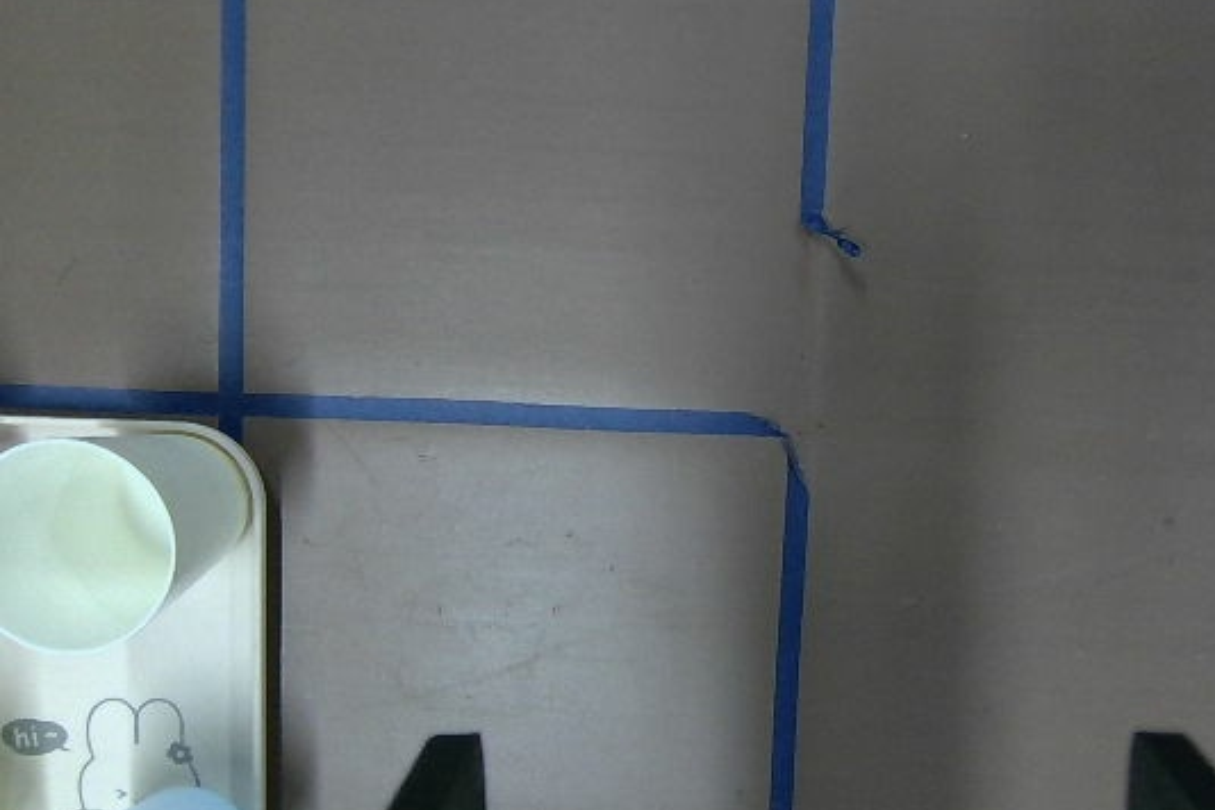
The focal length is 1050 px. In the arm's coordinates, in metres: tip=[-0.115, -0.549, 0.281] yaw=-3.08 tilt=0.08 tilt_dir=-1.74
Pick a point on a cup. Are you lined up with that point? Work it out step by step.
Cup: at (114, 524)
Going straight down, the gripper lands at: (756, 485)
Gap right in the picture ≈ -0.273 m
Gap up in the picture ≈ -0.012 m
Picture right, in the arm's axes = (cos(yaw), sin(yaw)) = (cos(-3.08), sin(-3.08)) = (-0.998, -0.062)
Picture up, in the arm's axes = (-sin(yaw), cos(yaw)) = (0.062, -0.998)
Move = gap right × picture right + gap up × picture up = -0.273 × (-0.998, -0.062) + (-0.012) × (0.062, -0.998) = (0.272, 0.029) m
Target = tip + move = (-0.115, -0.549) + (0.272, 0.029) = (0.157, -0.520) m
Distance to move = √(0.272² + 0.029²) = 0.274 m
Lined up (within 0.02 m)? 0.274 ≥ 0.02, so no
